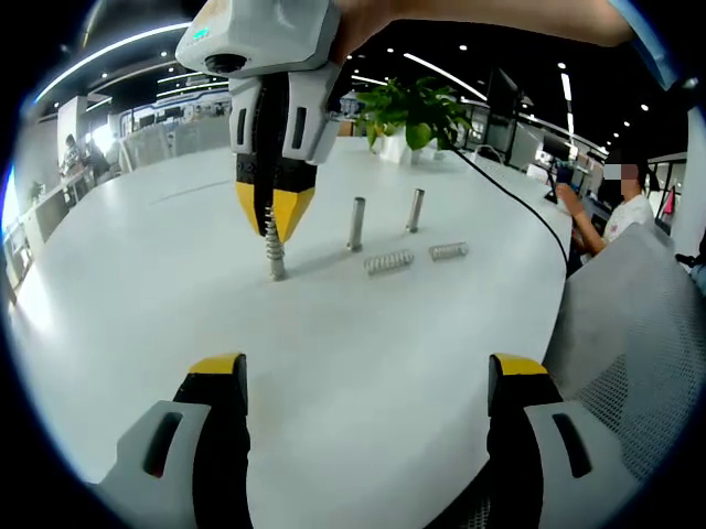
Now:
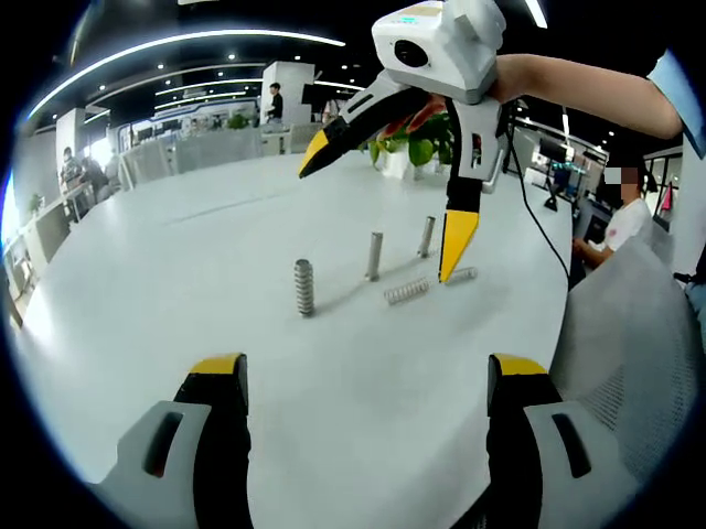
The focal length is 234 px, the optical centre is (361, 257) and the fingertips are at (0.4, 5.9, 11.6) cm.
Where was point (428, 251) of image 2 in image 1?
[417, 226]
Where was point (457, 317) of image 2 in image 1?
[443, 291]
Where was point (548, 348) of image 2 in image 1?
[545, 332]
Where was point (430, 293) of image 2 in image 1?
[415, 266]
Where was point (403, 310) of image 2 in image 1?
[385, 281]
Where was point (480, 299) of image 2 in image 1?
[470, 277]
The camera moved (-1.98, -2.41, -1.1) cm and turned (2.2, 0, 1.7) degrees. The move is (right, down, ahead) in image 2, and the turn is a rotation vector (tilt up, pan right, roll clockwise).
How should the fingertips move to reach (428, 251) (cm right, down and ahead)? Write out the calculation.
Match in image 1: (417, 226)
Lens distortion: small
Corrected for the turn = (417, 226) rotated by (-2.2, 0, -1.7) degrees = (416, 233)
Parallax in y = 233 - 251 = -18 px
Pixels from centre = 233 - 257 = -24 px
Depth = (focal length · move down - pixels from centre · move ahead) / parallax = (234 · (-2.41) - (-24) · (-1.1)) / (-18) = (-563.94 - 26.4) / (-18) = -590.34 / (-18) = 32.8 cm
Right of the camera ≈ 9.6 cm
Down from the camera ≈ -0.9 cm
From the fingertips = (right, down, depth) - fingertips = (9.6, -0.9, 32.8) - (0.4, 5.9, 11.6) = (9.2, -6.8, 21.2) cm
Between the fingers? no
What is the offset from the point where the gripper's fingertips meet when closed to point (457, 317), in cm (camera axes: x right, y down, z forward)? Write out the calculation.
Match in image 1: (443, 291)
Lens distortion: too large to triangulate
Depth ≈ 22.7 cm
Right of the camera ≈ 10.1 cm
Down from the camera ≈ 6.4 cm
From the fingertips = (right, down, depth) - fingertips = (10.1, 6.4, 22.7) - (0.4, 5.9, 11.6) = (9.7, 0.5, 11.1) cm
Between the fingers? no
